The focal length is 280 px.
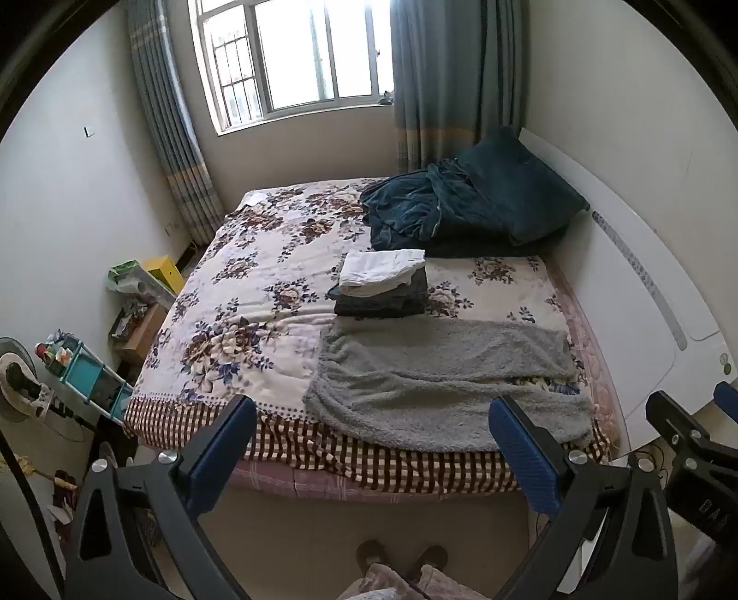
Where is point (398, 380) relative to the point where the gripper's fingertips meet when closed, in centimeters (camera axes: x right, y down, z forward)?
(8.4, 17.2, 70.0)

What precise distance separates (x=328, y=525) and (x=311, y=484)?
54.6 cm

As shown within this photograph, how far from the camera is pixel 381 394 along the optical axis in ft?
2.644

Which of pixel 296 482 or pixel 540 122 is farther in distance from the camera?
pixel 540 122

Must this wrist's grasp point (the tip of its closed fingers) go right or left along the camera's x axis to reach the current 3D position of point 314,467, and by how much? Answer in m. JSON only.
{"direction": "left", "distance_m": 0.146}

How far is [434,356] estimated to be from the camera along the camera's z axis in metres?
0.885

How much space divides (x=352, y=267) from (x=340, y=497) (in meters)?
0.757

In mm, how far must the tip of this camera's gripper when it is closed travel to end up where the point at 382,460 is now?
659

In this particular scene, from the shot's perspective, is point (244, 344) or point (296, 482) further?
point (244, 344)

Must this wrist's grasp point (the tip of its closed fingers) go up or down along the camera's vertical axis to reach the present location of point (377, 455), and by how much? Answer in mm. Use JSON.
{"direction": "down", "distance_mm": 350}

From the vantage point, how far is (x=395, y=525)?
37.05 inches

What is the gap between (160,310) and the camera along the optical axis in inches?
63.76

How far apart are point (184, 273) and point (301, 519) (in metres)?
2.253

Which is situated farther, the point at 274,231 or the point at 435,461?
the point at 274,231

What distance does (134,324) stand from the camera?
143.6 centimetres

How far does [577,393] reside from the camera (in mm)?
751

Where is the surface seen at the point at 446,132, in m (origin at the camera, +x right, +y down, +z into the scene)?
(0.533, -1.249, 1.661)

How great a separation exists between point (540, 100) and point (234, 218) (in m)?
2.170

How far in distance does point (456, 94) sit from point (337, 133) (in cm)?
91.3

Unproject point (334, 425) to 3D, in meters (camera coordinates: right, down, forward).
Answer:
(-0.097, 0.310, 0.724)

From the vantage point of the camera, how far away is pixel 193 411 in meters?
0.783

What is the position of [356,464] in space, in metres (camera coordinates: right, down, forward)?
(-0.037, 0.402, 0.673)

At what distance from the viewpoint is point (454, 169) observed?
1.403 meters

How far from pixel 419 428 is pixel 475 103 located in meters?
1.963

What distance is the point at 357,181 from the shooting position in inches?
69.51

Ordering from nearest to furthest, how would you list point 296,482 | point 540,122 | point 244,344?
point 296,482 < point 244,344 < point 540,122

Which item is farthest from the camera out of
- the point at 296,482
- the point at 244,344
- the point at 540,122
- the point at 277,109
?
the point at 277,109
